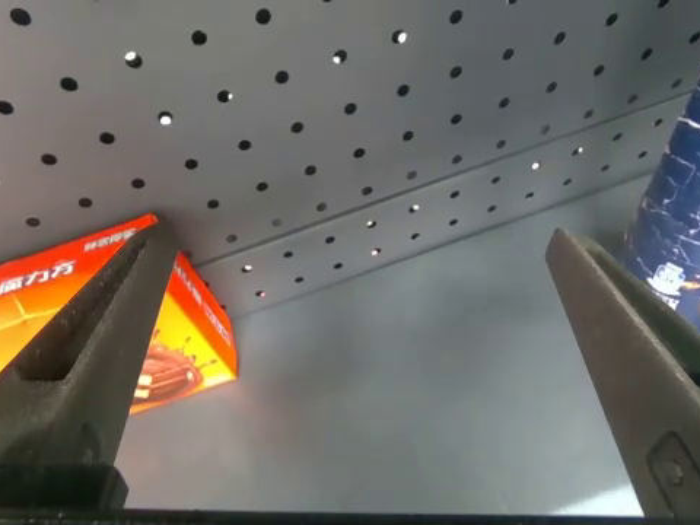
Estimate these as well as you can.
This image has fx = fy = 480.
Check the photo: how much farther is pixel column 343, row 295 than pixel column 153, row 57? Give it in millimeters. 123 millimeters
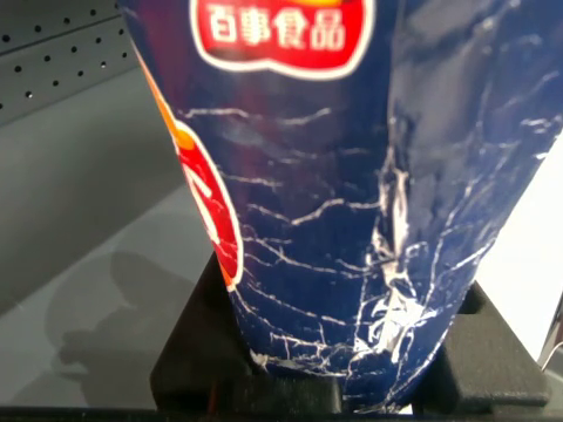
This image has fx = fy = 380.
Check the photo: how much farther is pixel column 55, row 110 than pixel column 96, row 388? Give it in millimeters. 131 millimeters
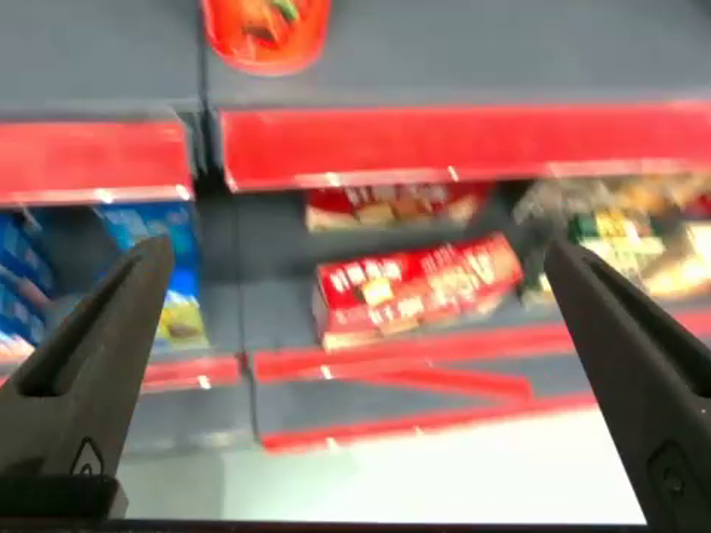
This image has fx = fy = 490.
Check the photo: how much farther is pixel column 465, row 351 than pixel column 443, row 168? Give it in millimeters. 398 millimeters
